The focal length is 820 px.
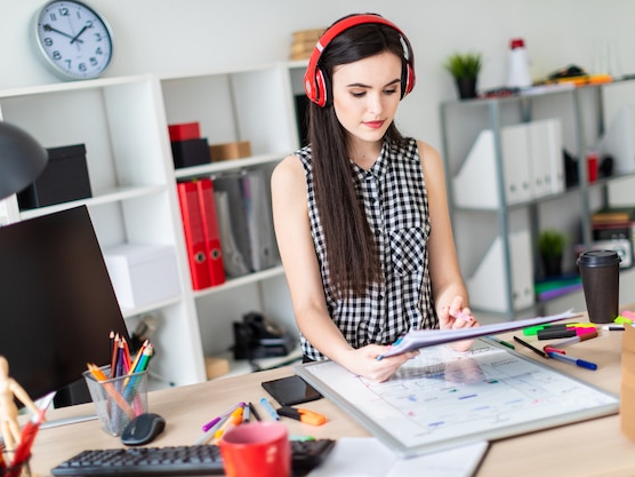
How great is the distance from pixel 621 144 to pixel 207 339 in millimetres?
2428

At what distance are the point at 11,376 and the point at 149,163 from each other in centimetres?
158

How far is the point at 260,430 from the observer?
1.11 meters

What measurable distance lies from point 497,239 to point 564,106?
44.8 inches

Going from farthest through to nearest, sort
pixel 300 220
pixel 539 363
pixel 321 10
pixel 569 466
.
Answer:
pixel 321 10 > pixel 300 220 > pixel 539 363 > pixel 569 466

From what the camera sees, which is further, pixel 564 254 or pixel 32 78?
pixel 564 254

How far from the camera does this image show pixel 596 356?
5.09 feet

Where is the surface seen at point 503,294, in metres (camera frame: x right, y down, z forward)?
(0.86, 0.26, 3.80)

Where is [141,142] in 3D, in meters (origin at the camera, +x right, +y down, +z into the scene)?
(-0.63, -0.34, 2.90)

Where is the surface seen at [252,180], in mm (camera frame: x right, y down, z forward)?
(-243, -219, 3082)

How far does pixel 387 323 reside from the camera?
1.95 metres

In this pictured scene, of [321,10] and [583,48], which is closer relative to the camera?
[321,10]

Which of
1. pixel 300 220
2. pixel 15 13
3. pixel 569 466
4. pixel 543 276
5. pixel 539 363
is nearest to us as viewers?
pixel 569 466

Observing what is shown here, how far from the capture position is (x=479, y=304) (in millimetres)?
3940

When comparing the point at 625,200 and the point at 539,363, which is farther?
the point at 625,200

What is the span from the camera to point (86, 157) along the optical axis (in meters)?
2.83

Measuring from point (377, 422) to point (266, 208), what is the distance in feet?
6.29

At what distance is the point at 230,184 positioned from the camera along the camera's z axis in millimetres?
3058

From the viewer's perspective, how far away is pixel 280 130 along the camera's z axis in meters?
3.21

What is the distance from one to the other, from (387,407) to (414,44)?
2777mm

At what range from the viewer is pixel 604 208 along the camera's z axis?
4549 mm

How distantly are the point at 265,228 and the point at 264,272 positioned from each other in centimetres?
17

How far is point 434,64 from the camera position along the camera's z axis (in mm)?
3907
